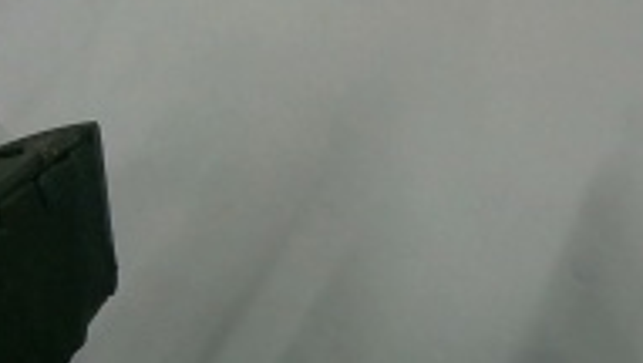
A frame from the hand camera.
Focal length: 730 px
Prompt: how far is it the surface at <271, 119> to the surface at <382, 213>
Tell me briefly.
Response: Close to 1.2 inches.

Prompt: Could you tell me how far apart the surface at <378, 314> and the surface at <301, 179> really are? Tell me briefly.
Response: About 1.3 inches.

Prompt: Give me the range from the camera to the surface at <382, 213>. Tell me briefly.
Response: Roughly 5.9 inches.

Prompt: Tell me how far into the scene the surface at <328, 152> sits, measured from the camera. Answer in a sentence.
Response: The surface at <328, 152> sits about 6.1 inches away.

